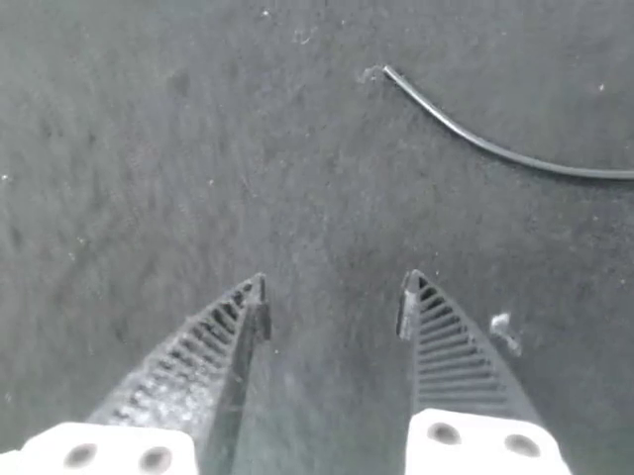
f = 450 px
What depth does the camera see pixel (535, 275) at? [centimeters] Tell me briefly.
Estimated at 14.5 centimeters.
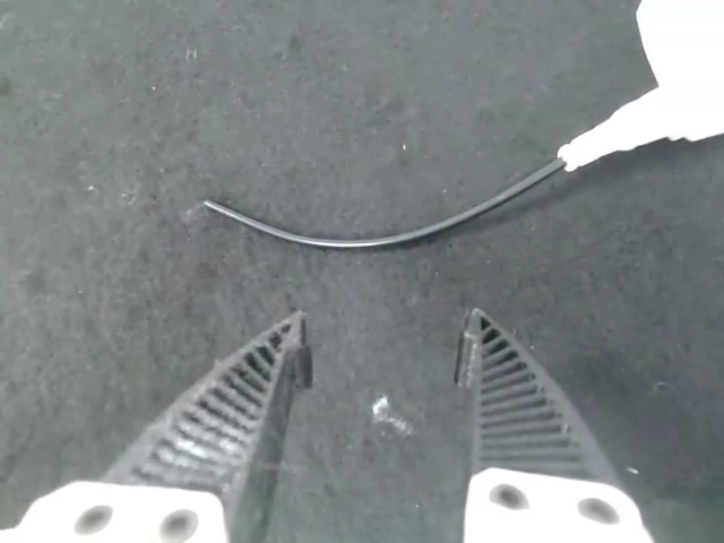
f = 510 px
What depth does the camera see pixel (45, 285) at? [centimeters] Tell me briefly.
Estimated at 20.2 centimeters.
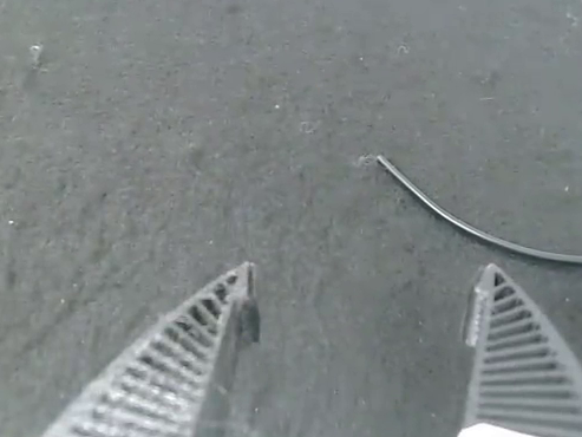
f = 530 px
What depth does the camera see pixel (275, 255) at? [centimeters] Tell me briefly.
Estimated at 20.6 centimeters.
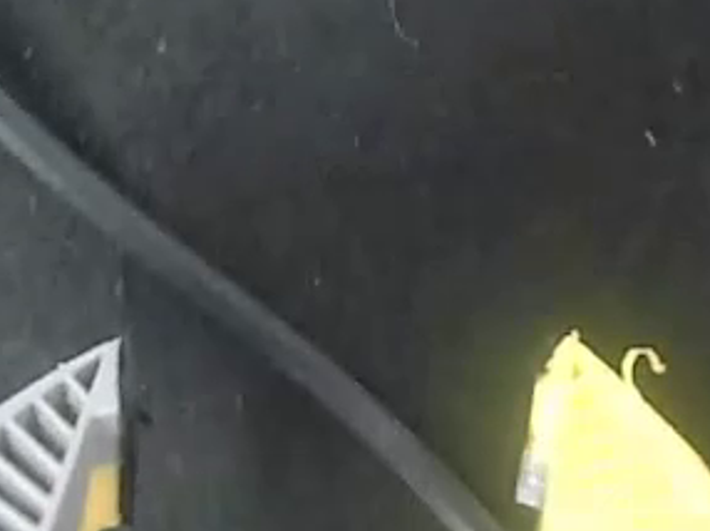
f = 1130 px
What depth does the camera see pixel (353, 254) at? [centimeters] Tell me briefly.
Estimated at 15.0 centimeters.
